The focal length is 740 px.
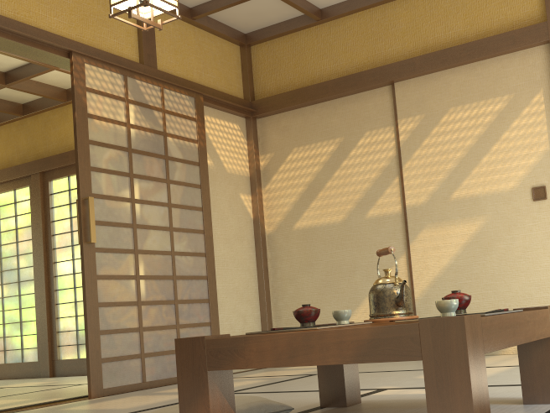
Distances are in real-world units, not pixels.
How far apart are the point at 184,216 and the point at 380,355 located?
3858mm

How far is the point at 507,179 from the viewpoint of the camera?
545 cm

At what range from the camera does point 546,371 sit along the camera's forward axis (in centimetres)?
259

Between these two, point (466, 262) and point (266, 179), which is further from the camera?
point (266, 179)

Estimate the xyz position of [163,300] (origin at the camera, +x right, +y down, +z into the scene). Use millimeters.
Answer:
(-800, 677, 5411)

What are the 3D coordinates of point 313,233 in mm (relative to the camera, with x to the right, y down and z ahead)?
(337, 235, 6397)

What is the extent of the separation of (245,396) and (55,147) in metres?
5.91

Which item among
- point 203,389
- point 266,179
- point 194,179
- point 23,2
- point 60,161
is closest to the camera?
point 203,389

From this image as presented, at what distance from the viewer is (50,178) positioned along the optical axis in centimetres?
832

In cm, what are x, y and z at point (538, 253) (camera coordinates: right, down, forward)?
(191, 33, 527)

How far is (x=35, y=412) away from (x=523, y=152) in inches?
146

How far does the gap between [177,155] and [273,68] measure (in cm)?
148

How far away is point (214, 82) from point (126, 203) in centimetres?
169

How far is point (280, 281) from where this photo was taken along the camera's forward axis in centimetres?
655

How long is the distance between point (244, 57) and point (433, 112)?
1920mm

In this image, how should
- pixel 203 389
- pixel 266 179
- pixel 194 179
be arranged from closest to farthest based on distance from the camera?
pixel 203 389 < pixel 194 179 < pixel 266 179

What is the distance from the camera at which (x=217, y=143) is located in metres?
6.39

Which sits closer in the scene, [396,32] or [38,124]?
[396,32]

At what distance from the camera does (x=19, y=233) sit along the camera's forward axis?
859 cm

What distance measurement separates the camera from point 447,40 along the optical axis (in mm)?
5816

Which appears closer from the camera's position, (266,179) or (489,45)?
(489,45)

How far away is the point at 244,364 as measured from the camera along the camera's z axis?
7.47 feet

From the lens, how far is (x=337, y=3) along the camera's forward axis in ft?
20.8
